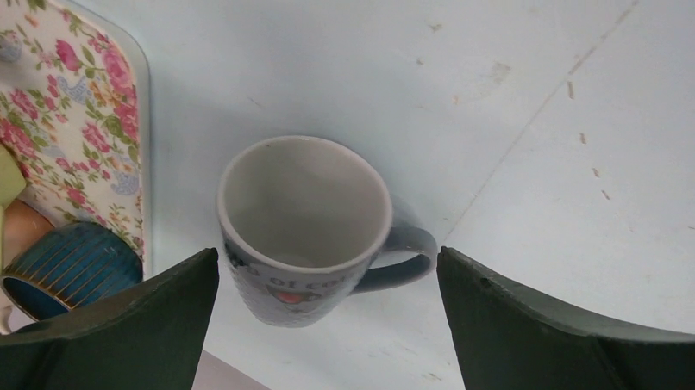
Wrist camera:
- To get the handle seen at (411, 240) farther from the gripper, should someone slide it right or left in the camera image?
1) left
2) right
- 2)
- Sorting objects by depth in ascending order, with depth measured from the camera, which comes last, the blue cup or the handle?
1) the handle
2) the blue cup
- 2)
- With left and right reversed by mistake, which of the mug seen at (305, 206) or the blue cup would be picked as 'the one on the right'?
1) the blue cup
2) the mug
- 1)
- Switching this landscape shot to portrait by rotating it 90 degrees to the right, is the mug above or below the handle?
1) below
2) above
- 2)
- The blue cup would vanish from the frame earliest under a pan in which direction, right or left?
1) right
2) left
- 1)
